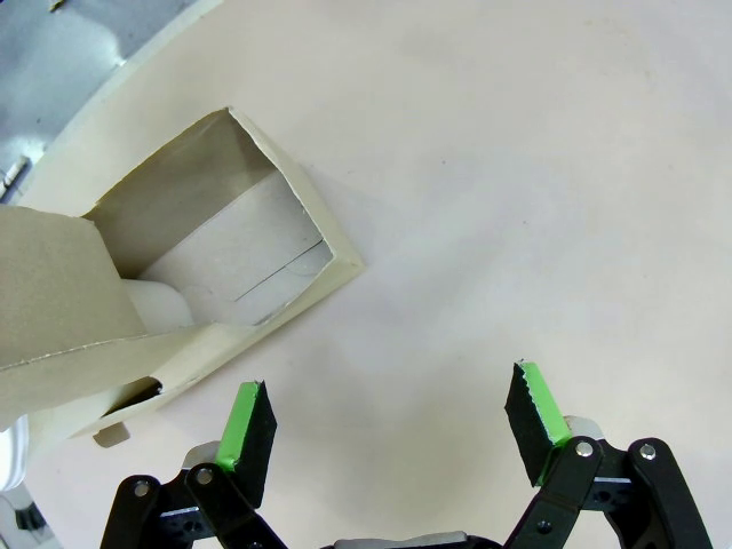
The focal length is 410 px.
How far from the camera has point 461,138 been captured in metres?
0.241

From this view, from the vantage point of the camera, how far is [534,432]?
106 mm

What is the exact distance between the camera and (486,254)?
0.772ft

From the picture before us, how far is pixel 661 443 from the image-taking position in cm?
8.2

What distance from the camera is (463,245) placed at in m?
0.238

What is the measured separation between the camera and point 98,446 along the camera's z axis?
0.270 metres

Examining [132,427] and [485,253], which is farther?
[132,427]

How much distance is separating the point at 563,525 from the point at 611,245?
0.678 feet

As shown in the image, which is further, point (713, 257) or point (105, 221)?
point (713, 257)

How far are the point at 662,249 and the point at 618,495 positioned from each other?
0.201m

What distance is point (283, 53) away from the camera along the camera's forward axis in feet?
0.865

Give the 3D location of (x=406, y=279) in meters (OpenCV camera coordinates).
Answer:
(0.024, -0.001, 0.242)

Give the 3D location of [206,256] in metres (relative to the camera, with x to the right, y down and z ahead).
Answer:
(-0.106, -0.016, 0.262)

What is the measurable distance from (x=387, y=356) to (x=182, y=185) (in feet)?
0.495

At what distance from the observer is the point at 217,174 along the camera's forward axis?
21.7 centimetres

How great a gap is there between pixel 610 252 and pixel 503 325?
82mm

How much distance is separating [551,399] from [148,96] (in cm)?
34.1

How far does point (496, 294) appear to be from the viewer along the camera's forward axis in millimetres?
233

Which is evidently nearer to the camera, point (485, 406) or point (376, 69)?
point (485, 406)

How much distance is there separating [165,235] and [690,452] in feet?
1.250

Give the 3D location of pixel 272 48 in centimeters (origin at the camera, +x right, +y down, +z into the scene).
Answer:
(-6.8, -17.0, 26.5)

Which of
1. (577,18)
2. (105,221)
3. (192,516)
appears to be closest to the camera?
(192,516)

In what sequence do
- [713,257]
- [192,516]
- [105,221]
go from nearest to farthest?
[192,516] < [105,221] < [713,257]
